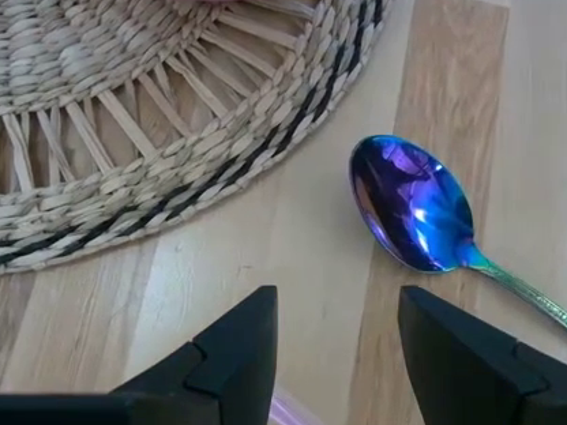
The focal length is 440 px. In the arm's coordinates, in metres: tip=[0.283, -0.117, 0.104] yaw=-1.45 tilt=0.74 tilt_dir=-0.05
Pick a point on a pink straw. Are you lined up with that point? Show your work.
Pink straw: pixel (288, 416)
Where the gripper would land, going straight down: (302, 343)
Offset right in the picture ≈ -0.005 m
Offset up in the picture ≈ -0.027 m
Picture right, in the arm's axes = (cos(yaw), sin(yaw)) = (cos(-1.45), sin(-1.45)) = (0.121, -0.993)
Picture up, in the arm's axes = (-sin(yaw), cos(yaw)) = (0.993, 0.121)
Move = offset right × picture right + offset up × picture up = -0.005 × (0.121, -0.993) + (-0.027) × (0.993, 0.121) = (-0.027, 0.002) m
New position = tip + move = (0.283, -0.117) + (-0.027, 0.002) = (0.256, -0.115) m
Length of the move = √((-0.027)² + 0.002²) = 0.027 m
Lined up (within 0.02 m)? 0.027 ≥ 0.02, so no
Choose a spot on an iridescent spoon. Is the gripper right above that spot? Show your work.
Iridescent spoon: pixel (415, 209)
Where the gripper would land, going straight down: (302, 343)
Offset right in the picture ≈ 0.037 m
Offset up in the picture ≈ 0.046 m
Picture right, in the arm's axes = (cos(yaw), sin(yaw)) = (cos(-1.45), sin(-1.45)) = (0.121, -0.993)
Picture up, in the arm's axes = (-sin(yaw), cos(yaw)) = (0.993, 0.121)
Move = offset right × picture right + offset up × picture up = 0.037 × (0.121, -0.993) + 0.046 × (0.993, 0.121) = (0.050, -0.031) m
New position = tip + move = (0.283, -0.117) + (0.050, -0.031) = (0.333, -0.148) m
Length of the move = √(0.050² + (-0.031)²) = 0.059 m
Lined up (within 0.02 m)? 0.059 ≥ 0.02, so no
